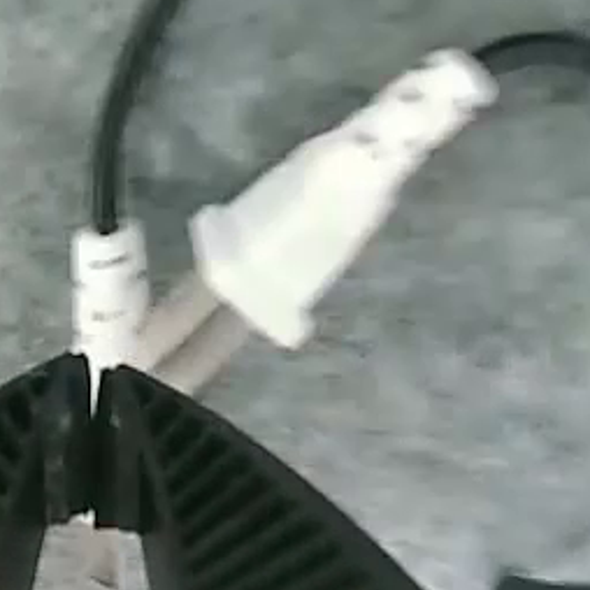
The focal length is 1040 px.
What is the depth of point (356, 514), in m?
0.17
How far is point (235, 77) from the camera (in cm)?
13.3
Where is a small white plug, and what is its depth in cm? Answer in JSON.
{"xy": [272, 247], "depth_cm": 13.5}
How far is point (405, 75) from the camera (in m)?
0.13
